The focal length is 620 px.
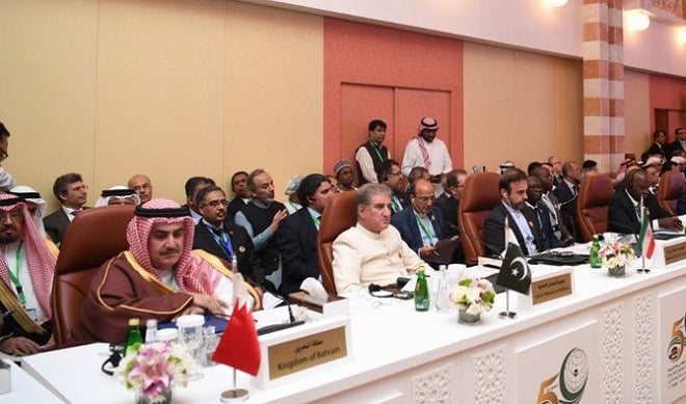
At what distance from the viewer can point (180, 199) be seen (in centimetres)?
583

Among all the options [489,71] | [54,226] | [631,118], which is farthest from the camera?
[631,118]

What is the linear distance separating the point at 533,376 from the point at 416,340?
0.55 m

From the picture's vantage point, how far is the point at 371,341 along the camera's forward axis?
6.64ft

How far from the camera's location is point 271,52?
635 cm

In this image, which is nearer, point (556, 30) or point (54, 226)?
point (54, 226)

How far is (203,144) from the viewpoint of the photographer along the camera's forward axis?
5.91 m

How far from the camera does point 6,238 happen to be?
9.77ft

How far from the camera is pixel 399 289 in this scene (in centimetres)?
288

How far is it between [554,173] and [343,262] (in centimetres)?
571

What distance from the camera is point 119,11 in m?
5.36

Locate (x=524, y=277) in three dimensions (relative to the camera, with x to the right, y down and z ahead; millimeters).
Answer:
(643, 269, 2211)

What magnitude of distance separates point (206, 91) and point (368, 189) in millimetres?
3080

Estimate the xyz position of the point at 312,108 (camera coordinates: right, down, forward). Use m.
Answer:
(-0.33, -1.01, 6.72)

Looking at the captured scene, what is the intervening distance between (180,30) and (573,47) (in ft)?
21.1

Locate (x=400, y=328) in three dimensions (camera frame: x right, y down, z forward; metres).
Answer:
(0.20, 0.44, 2.18)

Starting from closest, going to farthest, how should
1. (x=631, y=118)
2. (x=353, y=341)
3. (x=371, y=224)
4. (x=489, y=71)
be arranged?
(x=353, y=341) < (x=371, y=224) < (x=489, y=71) < (x=631, y=118)

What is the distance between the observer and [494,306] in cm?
243

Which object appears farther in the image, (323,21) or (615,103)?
(615,103)

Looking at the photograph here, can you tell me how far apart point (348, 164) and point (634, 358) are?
3.91m

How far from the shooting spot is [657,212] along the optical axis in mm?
6074

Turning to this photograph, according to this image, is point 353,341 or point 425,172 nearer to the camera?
point 353,341

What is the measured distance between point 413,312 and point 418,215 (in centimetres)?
225
